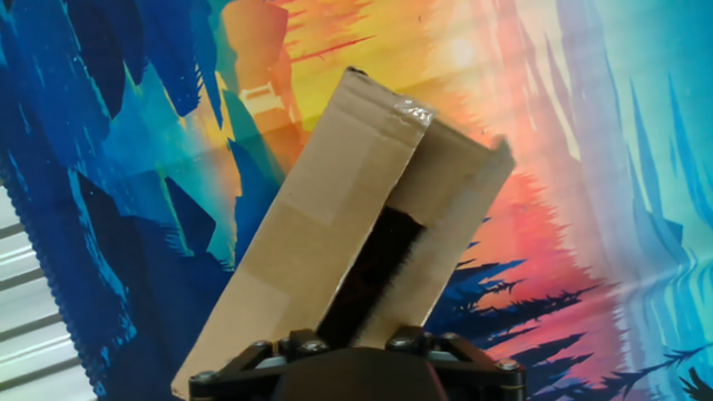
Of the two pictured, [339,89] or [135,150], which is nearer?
[339,89]

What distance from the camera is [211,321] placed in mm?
277

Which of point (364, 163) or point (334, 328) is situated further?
point (334, 328)

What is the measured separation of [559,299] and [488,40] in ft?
0.755

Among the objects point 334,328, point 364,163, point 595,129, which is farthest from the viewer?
point 595,129

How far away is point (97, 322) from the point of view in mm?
417

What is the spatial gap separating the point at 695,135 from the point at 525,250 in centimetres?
17.9

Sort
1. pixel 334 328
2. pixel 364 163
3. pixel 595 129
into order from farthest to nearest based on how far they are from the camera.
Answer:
pixel 595 129 > pixel 334 328 > pixel 364 163

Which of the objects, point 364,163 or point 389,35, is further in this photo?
point 389,35

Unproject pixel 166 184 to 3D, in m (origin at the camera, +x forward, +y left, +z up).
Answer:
(0.411, 0.158, 0.019)

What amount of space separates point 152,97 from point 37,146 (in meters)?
0.098

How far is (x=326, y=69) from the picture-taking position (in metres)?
0.412

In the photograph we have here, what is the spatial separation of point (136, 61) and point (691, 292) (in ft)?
1.685

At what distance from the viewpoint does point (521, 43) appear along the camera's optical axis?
0.421 meters

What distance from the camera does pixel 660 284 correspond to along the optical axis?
1.472 feet

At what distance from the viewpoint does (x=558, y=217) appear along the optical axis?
0.436 m

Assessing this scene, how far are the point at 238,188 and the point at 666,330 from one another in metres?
0.398

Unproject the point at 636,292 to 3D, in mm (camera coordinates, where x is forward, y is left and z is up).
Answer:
(448, -244, -75)

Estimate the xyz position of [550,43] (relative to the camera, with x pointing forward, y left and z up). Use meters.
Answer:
(0.422, -0.159, 0.137)

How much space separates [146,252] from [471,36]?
32.2 cm

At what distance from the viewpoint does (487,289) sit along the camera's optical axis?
1.437 ft

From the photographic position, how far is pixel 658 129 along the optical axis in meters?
0.436

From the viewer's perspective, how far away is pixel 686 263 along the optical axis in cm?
44.9
